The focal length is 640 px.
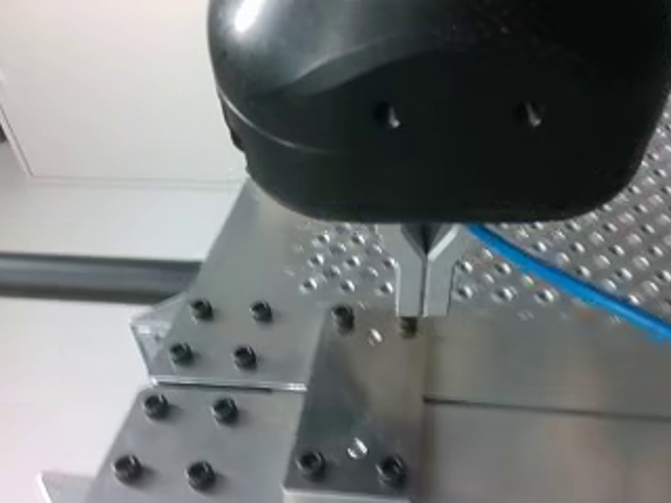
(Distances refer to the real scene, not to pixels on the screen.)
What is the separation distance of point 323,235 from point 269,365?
3.96 inches

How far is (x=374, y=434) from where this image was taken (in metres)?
0.25

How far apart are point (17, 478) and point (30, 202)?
845 millimetres

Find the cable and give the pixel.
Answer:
[640,319]

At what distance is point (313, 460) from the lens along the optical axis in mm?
241

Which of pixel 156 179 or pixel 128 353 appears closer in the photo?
pixel 128 353

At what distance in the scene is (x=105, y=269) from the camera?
402 millimetres

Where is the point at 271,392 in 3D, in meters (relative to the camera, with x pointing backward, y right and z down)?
(-0.277, -0.028, 0.062)

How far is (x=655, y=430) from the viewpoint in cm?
24.4

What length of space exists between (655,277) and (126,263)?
0.30m

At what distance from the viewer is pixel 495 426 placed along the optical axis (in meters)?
0.25

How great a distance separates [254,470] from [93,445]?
98.7 centimetres

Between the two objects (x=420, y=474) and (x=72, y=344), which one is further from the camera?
(x=72, y=344)

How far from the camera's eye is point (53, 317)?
137.4 centimetres

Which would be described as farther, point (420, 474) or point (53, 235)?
point (53, 235)

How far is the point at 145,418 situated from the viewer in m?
0.27

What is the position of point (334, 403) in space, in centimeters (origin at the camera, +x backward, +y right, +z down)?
(-26.3, 0.0, 6.3)

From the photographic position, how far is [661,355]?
0.28 metres
